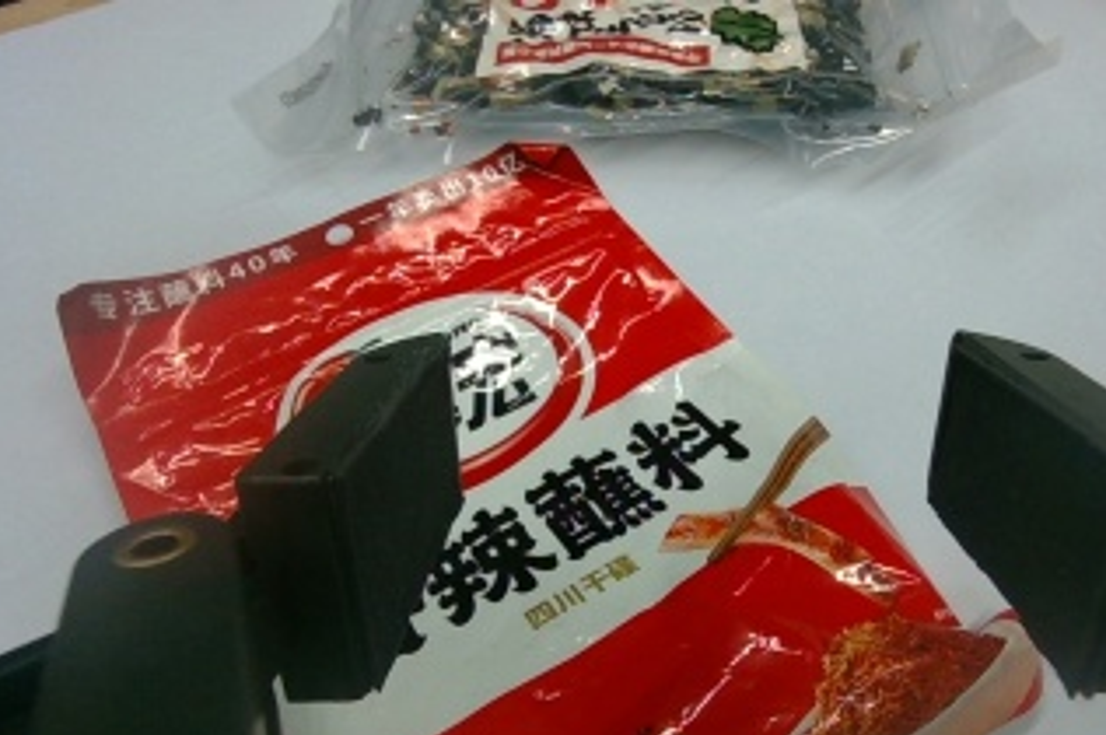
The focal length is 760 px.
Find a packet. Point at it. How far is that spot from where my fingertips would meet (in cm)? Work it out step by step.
Where the fingertips would meet: pixel (684, 387), depth ≈ 10.8 cm
Packet: pixel (817, 78), depth ≈ 26.3 cm
Forward = object depth - fingertip depth = 26.3 - 10.8 = 15.5 cm
Right of the fingertips ≈ 5.3 cm
Down from the fingertips ≈ -11.4 cm
Total distance = √(forward² + right² + down²) = √(15.5² + 5.3² + (-11.4)²) = 20.0 cm
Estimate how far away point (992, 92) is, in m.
0.243
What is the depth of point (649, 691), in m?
0.141
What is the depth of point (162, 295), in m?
0.209
